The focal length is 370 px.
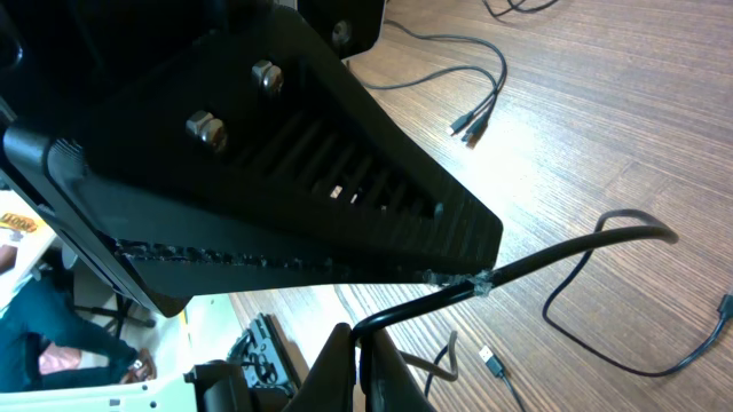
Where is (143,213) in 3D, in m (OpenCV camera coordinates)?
(-0.038, 0.001, 0.063)

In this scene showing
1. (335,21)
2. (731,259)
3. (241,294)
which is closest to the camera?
(335,21)

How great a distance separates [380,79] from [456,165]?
240mm

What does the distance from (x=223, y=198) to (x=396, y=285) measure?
41.9 cm

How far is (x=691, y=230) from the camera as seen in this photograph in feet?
1.053

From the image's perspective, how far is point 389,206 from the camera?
79mm

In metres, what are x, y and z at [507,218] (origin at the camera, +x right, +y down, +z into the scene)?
(0.163, 0.014, 0.417)

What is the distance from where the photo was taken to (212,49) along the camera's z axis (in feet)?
0.246

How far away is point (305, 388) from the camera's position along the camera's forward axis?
0.202 ft

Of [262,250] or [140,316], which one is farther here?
[140,316]

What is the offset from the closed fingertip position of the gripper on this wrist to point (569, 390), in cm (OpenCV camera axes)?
(18.3, 12.9, 23.0)

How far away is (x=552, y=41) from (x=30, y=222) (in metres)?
2.170

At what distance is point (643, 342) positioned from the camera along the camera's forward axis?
1.017 feet

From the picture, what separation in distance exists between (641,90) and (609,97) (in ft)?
0.094

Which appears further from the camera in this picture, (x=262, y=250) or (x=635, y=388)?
(x=635, y=388)

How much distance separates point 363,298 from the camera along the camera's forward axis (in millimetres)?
484

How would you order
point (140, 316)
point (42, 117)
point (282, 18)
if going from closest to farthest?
point (42, 117)
point (282, 18)
point (140, 316)

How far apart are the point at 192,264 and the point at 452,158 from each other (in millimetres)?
444

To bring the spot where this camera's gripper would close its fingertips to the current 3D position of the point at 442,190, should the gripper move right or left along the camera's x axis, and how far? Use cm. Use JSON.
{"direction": "right", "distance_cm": 1.8}

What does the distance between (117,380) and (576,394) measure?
7.983 feet

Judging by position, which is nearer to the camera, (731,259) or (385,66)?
(731,259)

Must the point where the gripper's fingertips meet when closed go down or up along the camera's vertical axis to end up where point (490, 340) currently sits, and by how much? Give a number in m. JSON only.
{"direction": "down", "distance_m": 0.103}

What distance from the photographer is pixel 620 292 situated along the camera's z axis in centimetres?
33.2

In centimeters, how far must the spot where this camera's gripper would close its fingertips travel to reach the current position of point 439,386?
34.3

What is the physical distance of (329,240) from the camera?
68mm

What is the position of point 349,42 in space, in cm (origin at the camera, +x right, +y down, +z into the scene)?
(-0.5, -6.4, 14.6)

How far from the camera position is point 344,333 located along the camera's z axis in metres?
0.084
